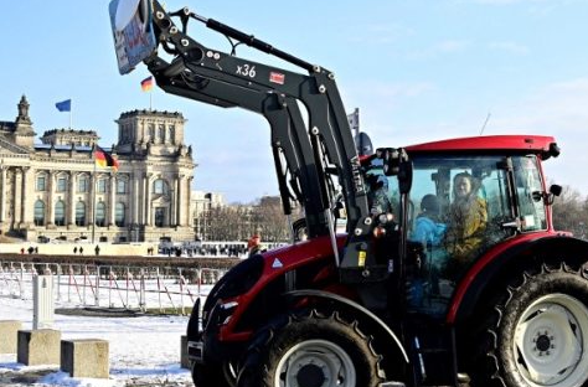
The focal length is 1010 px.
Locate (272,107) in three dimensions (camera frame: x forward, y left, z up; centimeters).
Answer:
(1025, 22, 87)

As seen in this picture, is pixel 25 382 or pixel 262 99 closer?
pixel 262 99

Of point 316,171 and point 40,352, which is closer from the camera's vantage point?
point 316,171

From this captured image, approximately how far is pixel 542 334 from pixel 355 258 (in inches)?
88.2

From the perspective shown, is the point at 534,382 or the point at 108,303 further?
the point at 108,303

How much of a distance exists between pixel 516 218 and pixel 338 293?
6.76ft

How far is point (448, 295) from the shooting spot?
413 inches

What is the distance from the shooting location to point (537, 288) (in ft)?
34.2

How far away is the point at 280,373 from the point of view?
961cm

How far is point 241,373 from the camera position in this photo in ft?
31.1

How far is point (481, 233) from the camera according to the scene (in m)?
10.7

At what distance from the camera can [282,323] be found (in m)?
9.55

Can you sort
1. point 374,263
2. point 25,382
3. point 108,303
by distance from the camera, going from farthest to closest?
point 108,303
point 25,382
point 374,263

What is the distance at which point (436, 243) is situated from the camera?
1051 cm

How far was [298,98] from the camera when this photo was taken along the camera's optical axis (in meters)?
10.3

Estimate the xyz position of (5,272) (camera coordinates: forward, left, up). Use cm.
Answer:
(5676, 1635, -449)

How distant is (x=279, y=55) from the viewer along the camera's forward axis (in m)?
10.3

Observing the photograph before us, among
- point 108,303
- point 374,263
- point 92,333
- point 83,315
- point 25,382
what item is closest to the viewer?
point 374,263

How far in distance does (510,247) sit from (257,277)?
2.60m

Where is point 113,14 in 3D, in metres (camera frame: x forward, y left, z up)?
(10.63, 1.92, 1.91)

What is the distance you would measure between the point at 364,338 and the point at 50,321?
8971 millimetres

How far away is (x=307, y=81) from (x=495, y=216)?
7.98 feet

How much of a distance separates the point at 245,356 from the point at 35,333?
741 centimetres
